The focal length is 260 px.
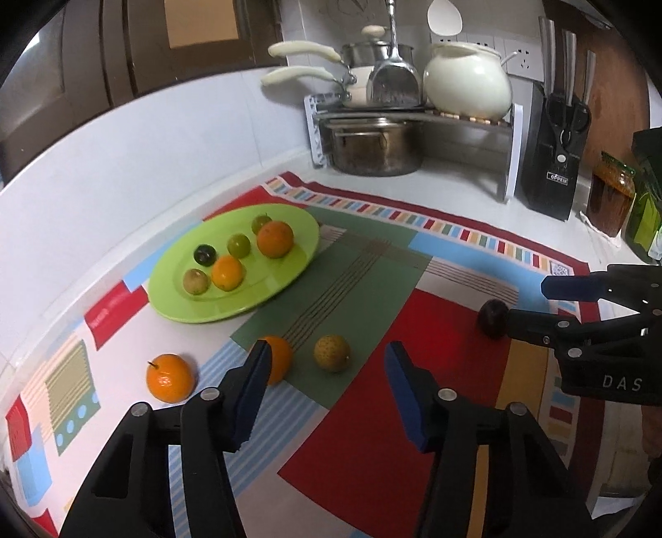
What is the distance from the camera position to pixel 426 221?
0.30 metres

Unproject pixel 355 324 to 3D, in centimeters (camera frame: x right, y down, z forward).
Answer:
(2.2, 3.5, 20.1)

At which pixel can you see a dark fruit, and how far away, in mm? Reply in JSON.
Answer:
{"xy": [492, 319], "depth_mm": 159}

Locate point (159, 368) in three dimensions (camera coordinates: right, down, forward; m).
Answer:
(-0.122, 0.063, 0.146)

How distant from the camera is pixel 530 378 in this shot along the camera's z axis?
0.13 metres

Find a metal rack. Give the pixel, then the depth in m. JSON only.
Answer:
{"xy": [414, 116], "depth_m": 0.326}

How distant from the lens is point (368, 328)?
0.20 metres

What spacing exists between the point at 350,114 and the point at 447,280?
340mm

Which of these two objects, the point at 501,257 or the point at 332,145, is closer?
the point at 501,257

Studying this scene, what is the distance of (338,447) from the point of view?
0.13 m

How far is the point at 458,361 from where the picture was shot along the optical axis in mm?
162

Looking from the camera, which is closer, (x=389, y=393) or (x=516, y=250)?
(x=389, y=393)

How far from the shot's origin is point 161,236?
0.31 metres

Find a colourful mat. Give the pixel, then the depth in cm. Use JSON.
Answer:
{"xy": [414, 331], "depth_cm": 18.7}

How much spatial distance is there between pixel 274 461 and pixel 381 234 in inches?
9.97

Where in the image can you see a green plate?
(290, 219)

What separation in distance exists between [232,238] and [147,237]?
0.504ft

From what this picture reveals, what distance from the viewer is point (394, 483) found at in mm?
108

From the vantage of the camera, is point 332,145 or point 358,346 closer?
point 358,346

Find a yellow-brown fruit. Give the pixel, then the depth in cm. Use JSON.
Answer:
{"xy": [332, 353], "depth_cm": 15.8}

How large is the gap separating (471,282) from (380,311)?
3.81 inches

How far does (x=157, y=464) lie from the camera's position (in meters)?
0.05

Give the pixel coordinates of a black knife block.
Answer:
(555, 166)
